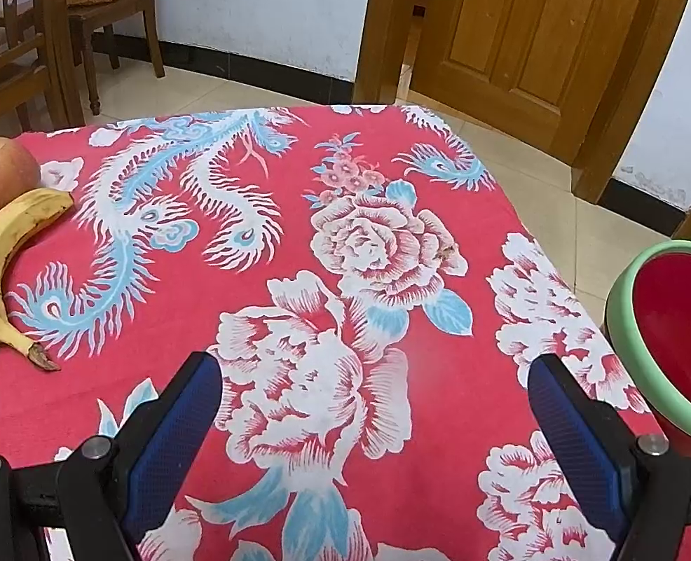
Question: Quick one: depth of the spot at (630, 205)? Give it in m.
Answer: The depth of the spot at (630, 205) is 1.284 meters.

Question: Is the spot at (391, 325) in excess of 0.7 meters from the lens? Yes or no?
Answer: No.

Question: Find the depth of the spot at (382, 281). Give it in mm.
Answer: Looking through the camera, the spot at (382, 281) is about 293 millimeters away.

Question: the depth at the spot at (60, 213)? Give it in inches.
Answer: The depth of the spot at (60, 213) is 11.3 inches.

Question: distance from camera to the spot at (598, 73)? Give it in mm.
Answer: The spot at (598, 73) lies at roughly 1208 millimeters from the camera.

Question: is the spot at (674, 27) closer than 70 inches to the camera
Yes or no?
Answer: Yes.

